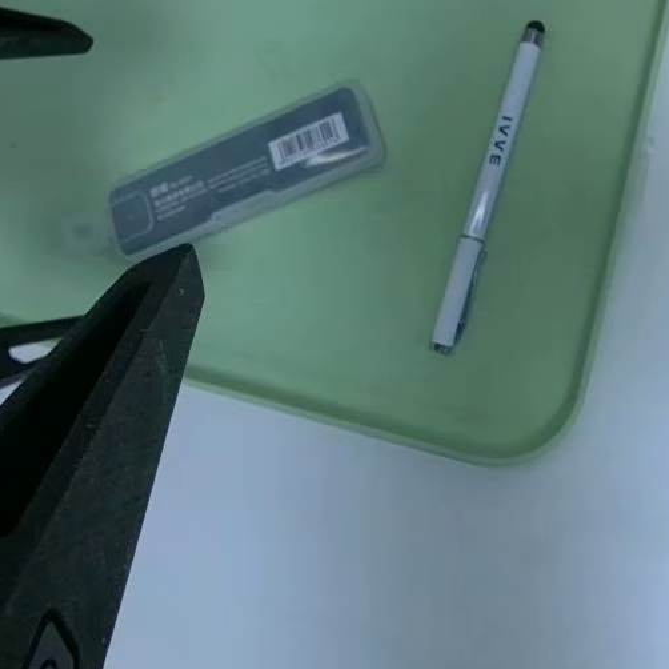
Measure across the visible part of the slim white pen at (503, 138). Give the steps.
Real size: about 14.0 cm
Opposite edges: (442, 353), (537, 22)
Size in pixels = sqrt((537 - 442)^2 + (353 - 22)^2) = 344 px
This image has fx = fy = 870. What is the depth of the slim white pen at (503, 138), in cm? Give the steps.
Depth = focal length * real size / size in pixels = 870 * 14.0 / 344 = 35.4 cm
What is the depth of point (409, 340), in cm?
35.7
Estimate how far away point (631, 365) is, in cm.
33.6
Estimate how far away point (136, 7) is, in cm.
40.4
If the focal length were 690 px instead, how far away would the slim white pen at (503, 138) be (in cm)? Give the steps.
Depth = focal length * real size / size in pixels = 690 * 14.0 / 344 = 28.1 cm
